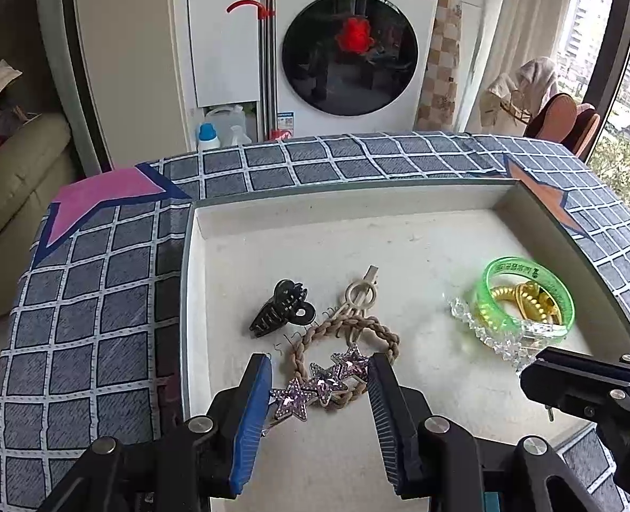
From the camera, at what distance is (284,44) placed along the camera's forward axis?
93.7 cm

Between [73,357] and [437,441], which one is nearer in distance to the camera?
[437,441]

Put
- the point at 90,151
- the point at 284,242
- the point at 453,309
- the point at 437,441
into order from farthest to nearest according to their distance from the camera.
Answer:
the point at 90,151 → the point at 284,242 → the point at 453,309 → the point at 437,441

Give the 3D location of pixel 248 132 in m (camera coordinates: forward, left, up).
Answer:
(1.157, 0.247, 0.464)

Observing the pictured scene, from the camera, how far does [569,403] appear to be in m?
0.092

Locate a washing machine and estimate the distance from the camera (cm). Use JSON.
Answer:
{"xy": [347, 35], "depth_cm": 94.6}

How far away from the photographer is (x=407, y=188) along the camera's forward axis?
0.819 ft

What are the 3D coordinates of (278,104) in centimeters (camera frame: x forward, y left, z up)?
(110.5, 13.2, 54.9)

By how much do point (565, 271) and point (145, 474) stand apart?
30.3 cm

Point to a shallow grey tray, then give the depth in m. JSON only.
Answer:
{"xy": [521, 197], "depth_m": 0.265}

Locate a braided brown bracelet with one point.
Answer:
(385,336)

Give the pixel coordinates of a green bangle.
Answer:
(527, 299)

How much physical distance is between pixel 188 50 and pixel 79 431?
1144mm

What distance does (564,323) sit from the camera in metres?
0.167

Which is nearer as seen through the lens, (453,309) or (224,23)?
(453,309)

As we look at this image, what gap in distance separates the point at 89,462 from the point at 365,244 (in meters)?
0.214

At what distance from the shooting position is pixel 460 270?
0.226 meters

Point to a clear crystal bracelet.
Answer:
(492, 333)

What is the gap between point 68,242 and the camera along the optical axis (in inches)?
9.41

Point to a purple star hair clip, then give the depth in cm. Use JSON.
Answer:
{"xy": [321, 384], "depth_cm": 12.7}

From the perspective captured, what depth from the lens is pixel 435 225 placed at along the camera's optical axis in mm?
260

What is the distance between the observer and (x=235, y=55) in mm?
968

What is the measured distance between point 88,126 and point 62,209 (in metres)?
0.694
